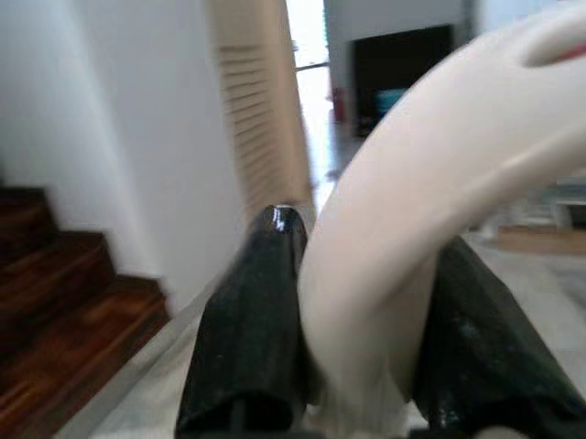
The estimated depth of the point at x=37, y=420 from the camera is 32.3 inches.
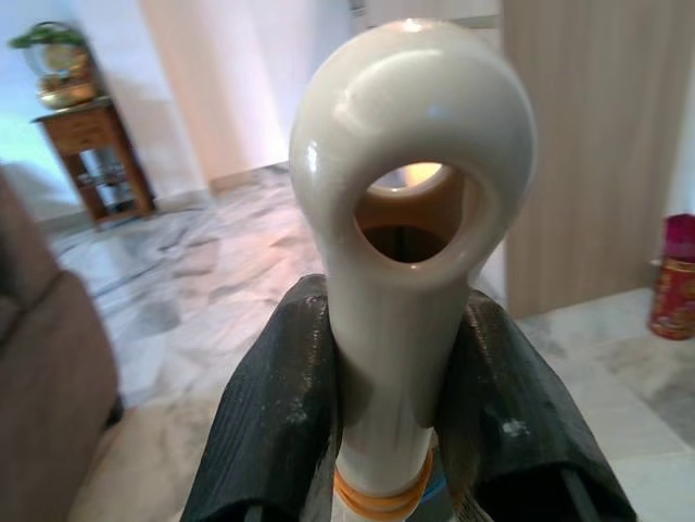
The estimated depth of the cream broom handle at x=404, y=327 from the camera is 2.4 inches.
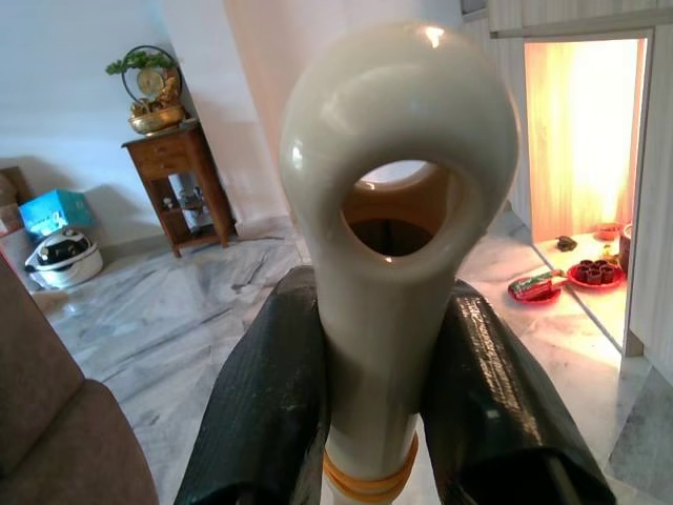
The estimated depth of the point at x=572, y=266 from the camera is 55.1 inches.
